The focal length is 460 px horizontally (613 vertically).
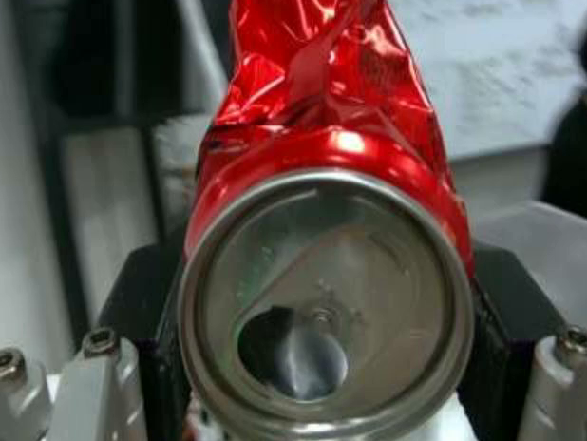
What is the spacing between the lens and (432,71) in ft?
7.56

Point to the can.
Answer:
[327,196]

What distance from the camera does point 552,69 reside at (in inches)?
89.40

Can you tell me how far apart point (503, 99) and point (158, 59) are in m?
1.81

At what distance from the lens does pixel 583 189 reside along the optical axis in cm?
139.5

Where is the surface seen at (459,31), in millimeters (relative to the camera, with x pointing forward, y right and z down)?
(2262, 798, -683)

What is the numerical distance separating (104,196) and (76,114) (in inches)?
8.91

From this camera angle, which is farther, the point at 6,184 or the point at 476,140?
the point at 476,140

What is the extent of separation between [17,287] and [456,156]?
207.1 centimetres

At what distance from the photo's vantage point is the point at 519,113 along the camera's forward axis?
91.11 inches

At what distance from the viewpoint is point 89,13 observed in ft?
2.86

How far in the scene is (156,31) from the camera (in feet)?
3.64

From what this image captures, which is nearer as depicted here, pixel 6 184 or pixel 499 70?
pixel 6 184

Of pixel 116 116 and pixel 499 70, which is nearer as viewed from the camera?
pixel 116 116

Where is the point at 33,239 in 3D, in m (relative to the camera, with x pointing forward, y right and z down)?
(0.865, -0.499, 0.028)

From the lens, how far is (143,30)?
1.04 meters

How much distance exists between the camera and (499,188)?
2518mm

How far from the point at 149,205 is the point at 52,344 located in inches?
17.69
